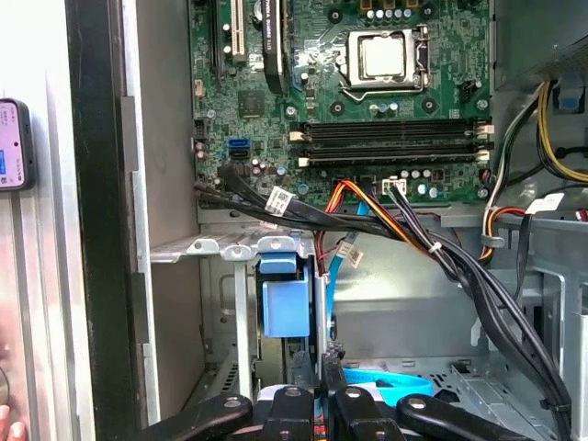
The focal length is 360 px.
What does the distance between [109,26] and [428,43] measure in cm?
24.5

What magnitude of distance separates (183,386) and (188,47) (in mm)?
268

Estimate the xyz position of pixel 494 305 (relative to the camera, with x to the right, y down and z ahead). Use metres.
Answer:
(0.122, 0.049, 0.219)

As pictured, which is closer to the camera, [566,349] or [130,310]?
[130,310]

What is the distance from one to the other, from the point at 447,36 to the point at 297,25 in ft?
0.407

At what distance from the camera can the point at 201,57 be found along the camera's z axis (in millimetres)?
302

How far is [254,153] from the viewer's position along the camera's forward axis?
305 mm

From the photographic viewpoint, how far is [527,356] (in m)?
0.202

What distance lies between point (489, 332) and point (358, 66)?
0.218m

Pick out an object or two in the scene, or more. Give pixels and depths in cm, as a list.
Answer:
- blue latch (286, 308): 17.0 cm

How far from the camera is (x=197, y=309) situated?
311mm

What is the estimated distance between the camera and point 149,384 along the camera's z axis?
163 millimetres

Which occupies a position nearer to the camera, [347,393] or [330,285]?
[347,393]

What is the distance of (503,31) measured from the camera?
0.962 feet

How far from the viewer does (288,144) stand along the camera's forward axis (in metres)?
0.303

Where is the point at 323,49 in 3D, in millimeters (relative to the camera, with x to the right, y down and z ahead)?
(25, -145, 299)

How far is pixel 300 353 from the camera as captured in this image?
0.172m
